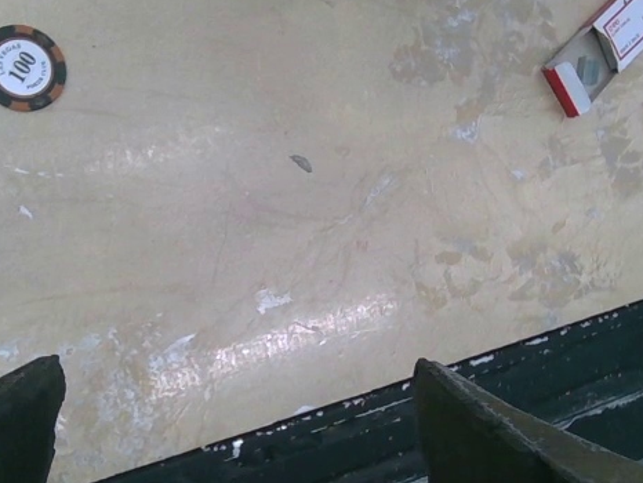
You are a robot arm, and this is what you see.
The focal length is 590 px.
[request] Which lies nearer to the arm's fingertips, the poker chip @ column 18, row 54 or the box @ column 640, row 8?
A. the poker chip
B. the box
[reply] A
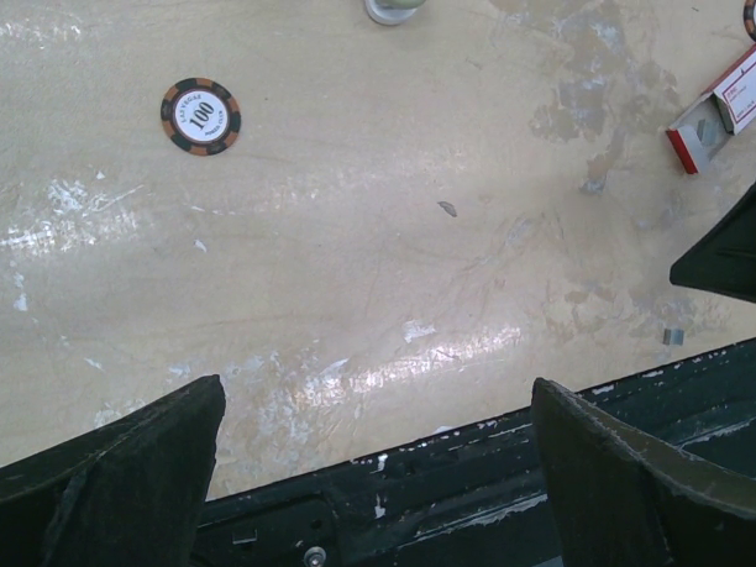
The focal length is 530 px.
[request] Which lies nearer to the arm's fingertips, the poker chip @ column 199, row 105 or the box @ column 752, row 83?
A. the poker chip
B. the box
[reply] A
